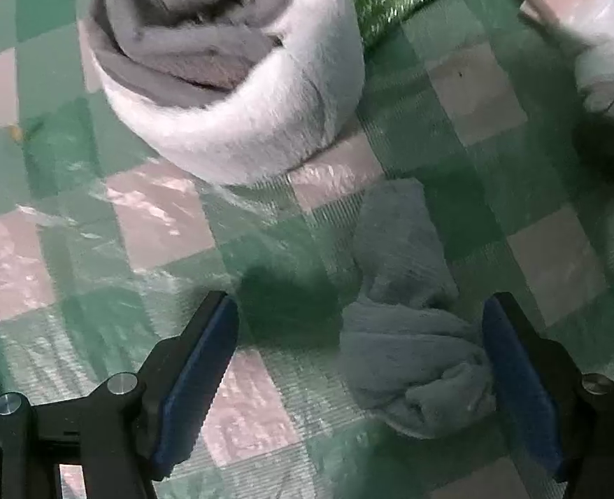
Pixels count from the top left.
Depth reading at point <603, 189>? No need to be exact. About 0.13 m.
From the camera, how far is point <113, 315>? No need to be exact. About 0.13 m.
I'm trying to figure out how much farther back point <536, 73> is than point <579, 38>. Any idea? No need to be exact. About 0.03 m.
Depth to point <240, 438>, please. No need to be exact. About 0.13 m.
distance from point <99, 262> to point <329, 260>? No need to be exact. About 0.08 m.
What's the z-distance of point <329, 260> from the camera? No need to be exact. About 0.14 m.
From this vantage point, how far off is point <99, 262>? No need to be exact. About 0.13 m.
